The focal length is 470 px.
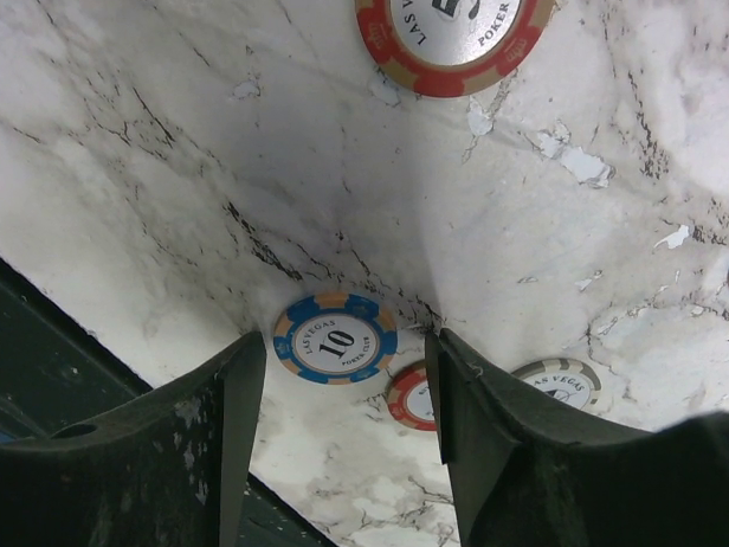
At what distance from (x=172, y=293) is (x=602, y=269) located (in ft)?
0.425

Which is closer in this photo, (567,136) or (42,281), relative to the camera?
(567,136)

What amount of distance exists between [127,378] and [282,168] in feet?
0.329

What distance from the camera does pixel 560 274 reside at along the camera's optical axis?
13.9 centimetres

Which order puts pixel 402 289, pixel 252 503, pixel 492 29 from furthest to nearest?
pixel 252 503
pixel 402 289
pixel 492 29

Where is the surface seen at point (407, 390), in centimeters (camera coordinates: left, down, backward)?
(-1.6, 4.2, -16.8)

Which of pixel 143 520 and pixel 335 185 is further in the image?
pixel 335 185

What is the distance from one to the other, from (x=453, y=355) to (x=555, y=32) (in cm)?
7.6

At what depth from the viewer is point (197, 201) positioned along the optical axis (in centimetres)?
12.0

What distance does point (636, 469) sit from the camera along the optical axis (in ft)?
0.132

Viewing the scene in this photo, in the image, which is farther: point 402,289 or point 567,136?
point 402,289

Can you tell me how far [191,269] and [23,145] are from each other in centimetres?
4.9

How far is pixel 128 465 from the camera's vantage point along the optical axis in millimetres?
64

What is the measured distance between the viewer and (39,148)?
0.361ft

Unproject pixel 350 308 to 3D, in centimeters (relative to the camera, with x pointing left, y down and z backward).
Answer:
(0.4, 1.1, -14.3)

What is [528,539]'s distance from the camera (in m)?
0.066

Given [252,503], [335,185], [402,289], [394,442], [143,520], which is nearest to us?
[143,520]

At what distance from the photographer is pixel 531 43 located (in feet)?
0.322

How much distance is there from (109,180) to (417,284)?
0.286 feet

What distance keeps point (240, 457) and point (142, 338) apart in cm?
5.7

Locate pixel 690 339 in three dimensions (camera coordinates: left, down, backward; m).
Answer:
(-0.114, 0.023, -0.159)

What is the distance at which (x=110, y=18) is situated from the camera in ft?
0.308

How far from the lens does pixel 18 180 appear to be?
0.115 m
